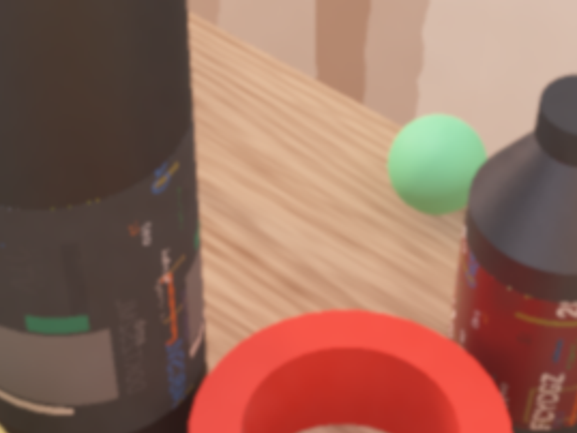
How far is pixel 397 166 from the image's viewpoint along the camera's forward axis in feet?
2.02

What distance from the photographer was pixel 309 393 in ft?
1.76

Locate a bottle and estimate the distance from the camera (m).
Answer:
(556, 262), 0.475 m

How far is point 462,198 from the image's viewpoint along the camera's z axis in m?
0.61

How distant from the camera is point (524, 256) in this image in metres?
0.48

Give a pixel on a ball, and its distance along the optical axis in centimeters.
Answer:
[436,163], 60.6 centimeters

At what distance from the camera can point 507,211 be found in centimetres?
48.2

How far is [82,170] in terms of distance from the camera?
1.349 ft

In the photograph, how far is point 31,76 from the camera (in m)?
0.38

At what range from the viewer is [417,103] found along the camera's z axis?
1.19 meters
